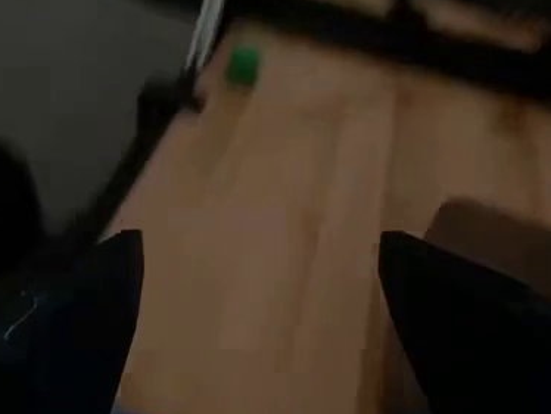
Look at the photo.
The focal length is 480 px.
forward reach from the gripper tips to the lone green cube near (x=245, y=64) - 15.0 inches
